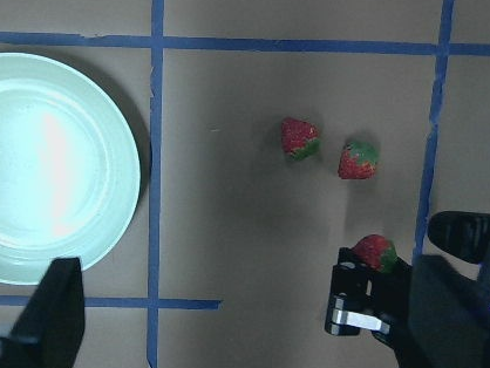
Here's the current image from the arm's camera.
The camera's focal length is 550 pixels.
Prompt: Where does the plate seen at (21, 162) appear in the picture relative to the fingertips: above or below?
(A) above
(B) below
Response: A

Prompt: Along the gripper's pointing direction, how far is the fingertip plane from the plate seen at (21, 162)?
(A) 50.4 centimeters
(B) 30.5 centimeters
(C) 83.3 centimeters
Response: B

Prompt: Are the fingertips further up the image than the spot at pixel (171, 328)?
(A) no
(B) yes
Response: B

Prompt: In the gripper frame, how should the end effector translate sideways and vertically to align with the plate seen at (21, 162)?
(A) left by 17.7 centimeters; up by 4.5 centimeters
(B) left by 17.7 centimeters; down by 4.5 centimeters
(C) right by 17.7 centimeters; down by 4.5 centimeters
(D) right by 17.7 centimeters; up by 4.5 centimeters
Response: B

